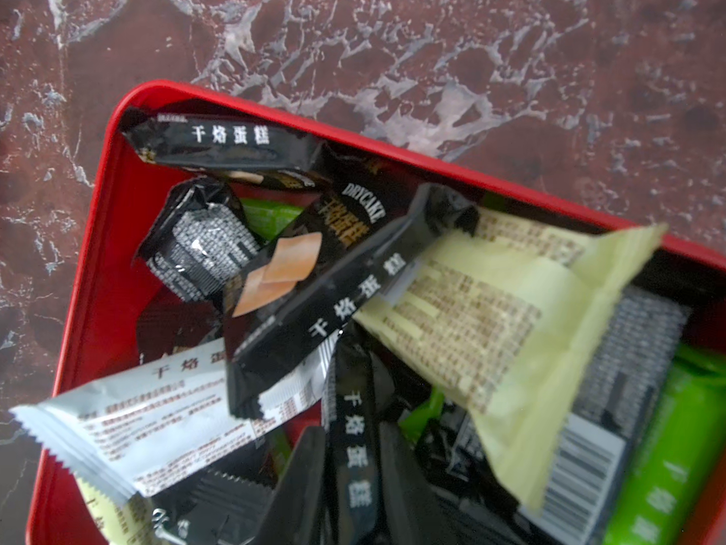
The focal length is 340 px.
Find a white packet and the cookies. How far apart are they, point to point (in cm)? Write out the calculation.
White packet: at (165, 423), depth ≈ 10.6 cm
Cookies: at (493, 316), depth ≈ 7.5 cm
Offset in the image plane ≈ 9.6 cm
Depth offset = 10.6 - 7.5 = 3.1 cm
Total distance = √(offset in the image plane² + depth offset²) = √(9.6² + 3.1²) = 10.1 cm
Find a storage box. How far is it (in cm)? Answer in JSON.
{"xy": [92, 289], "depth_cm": 12.6}
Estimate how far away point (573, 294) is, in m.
0.069
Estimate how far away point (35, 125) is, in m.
0.198
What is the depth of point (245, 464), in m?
0.127
